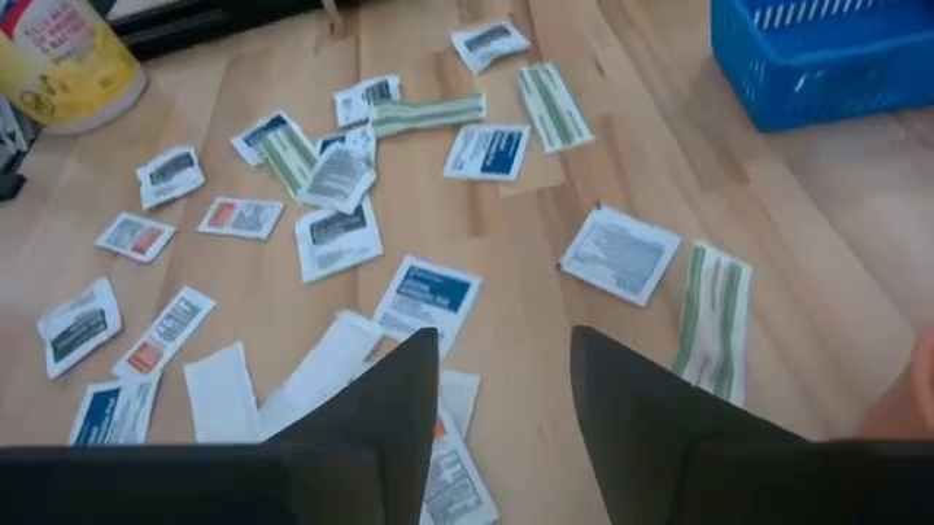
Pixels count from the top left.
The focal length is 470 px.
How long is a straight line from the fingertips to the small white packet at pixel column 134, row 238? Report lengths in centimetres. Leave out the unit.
34.3
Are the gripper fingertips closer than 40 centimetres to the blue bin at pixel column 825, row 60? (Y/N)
Y.
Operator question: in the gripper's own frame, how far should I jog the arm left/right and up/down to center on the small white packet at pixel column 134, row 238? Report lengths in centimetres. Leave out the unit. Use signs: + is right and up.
(-25.0, -4.6)
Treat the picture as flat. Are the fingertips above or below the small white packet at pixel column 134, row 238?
Below.
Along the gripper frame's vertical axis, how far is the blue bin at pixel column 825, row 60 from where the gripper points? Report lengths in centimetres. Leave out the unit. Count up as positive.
6.9
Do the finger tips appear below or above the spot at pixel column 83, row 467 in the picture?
Above.
